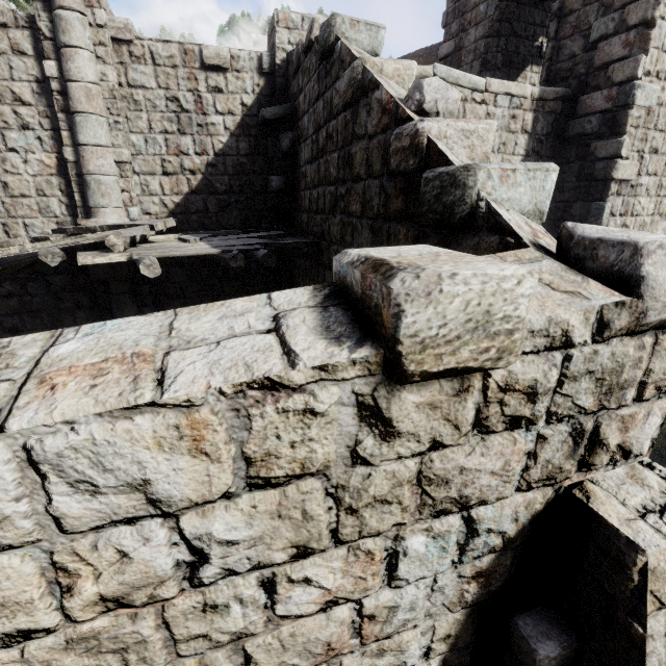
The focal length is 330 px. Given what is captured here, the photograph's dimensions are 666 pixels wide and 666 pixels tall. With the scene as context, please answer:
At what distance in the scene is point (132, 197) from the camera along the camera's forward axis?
8.48 m

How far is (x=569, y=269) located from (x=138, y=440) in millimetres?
2299

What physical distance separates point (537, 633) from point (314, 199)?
6709 mm

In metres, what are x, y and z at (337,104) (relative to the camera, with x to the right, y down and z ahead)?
(0.07, -3.46, 5.05)

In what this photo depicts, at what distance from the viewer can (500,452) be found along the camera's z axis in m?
1.79

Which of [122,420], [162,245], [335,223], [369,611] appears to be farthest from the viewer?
[162,245]

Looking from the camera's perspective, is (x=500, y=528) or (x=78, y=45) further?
(x=78, y=45)

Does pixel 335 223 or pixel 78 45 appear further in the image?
pixel 78 45

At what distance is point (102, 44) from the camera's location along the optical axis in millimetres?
7379

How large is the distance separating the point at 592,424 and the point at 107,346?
2573 mm

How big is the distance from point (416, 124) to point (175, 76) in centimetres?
810

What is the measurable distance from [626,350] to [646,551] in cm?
103

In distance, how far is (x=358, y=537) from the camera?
1.70 m

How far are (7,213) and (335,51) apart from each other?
28.3ft

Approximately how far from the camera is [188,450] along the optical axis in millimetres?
1254

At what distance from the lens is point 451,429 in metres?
1.62

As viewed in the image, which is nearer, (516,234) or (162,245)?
(516,234)

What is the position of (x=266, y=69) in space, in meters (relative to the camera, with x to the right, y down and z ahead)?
(-1.69, -6.73, 8.50)

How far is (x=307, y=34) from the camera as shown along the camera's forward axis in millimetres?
6168

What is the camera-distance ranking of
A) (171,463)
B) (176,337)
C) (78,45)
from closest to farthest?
(171,463) < (176,337) < (78,45)

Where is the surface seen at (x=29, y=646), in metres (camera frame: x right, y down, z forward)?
(-1.23, 1.27, 1.35)

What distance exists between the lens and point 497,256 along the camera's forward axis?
2043 millimetres

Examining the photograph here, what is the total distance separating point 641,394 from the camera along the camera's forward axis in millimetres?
1999
